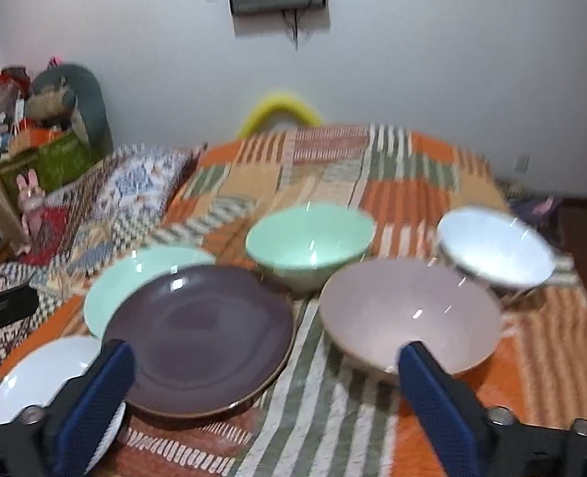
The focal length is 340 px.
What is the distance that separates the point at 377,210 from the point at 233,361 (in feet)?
1.066

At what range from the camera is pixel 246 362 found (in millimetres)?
282

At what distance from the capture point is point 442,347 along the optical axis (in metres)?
0.264

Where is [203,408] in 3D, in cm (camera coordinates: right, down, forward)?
(-6.8, 13.3, 23.3)

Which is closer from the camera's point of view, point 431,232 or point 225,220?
point 431,232

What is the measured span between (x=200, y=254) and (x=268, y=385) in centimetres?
23.4

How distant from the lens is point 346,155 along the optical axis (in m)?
0.730

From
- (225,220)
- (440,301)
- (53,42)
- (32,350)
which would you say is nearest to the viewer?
(440,301)

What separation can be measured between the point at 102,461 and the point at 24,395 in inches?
5.80

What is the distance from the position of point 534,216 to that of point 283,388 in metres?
1.411

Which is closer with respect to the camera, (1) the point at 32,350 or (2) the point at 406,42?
(1) the point at 32,350

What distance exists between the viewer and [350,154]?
2.374ft

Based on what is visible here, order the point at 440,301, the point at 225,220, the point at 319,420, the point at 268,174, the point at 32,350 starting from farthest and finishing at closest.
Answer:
1. the point at 268,174
2. the point at 225,220
3. the point at 32,350
4. the point at 440,301
5. the point at 319,420

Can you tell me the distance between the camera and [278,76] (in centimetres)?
138.5

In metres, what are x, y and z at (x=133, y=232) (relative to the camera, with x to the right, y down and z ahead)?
(-0.333, -0.016, 0.654)

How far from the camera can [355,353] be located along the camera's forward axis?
0.716ft

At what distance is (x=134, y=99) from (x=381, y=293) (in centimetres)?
162.2

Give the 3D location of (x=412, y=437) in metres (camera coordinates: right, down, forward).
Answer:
(0.090, 0.142, 0.203)

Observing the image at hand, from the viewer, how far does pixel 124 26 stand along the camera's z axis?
4.056ft

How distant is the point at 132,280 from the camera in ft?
1.390

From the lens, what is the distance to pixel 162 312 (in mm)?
338

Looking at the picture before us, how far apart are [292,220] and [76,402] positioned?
1.229 ft
